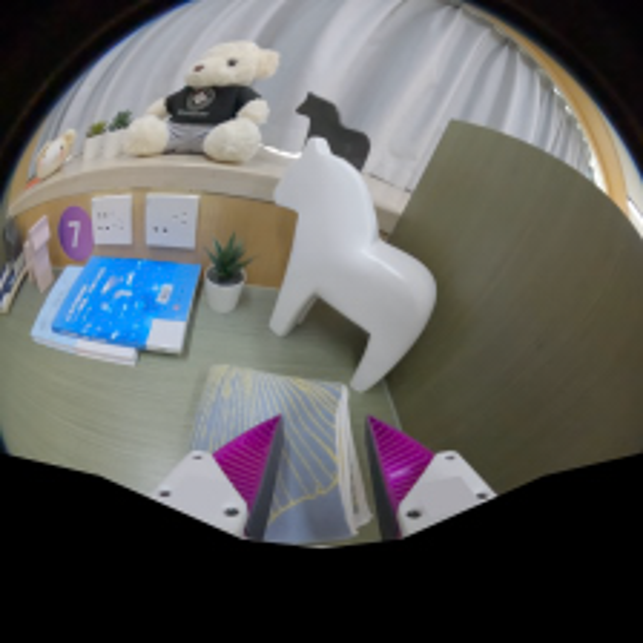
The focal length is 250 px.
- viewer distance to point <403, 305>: 9.7in
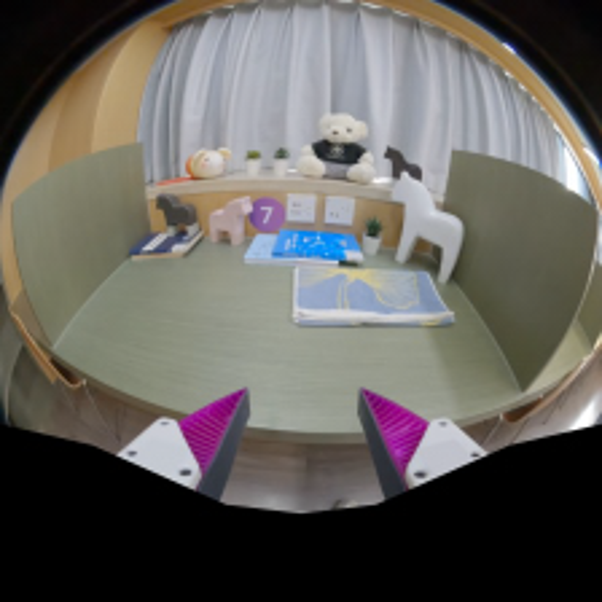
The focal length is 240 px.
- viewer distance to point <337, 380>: 13.1in
